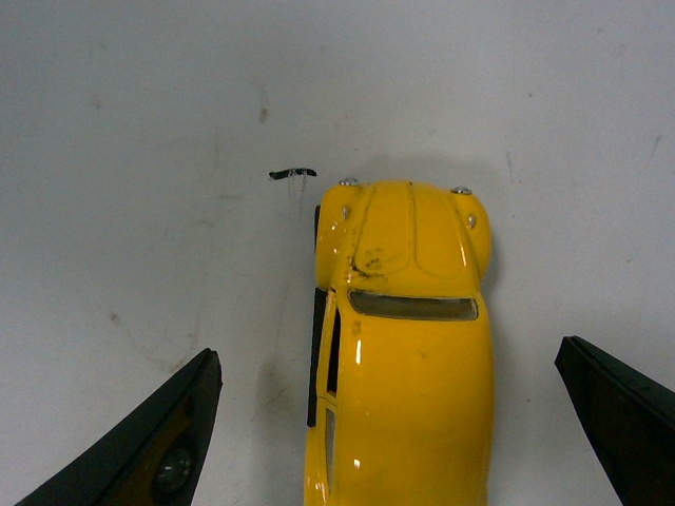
The spot at <615, 315> further away than the spot at <312, 439>?
yes

The yellow beetle toy at <407, 358> further away than the spot at <642, 171>?
no

The spot at <136, 314> further away than the spot at <374, 421>?
yes

Let me check the distance from the spot at <374, 421> to the yellow beetle toy at <407, 358>.
Approximately 1.5 cm.

Give me the range from the camera to the spot at <20, 432>.
The camera is 12.0 cm from the spot at <20, 432>.

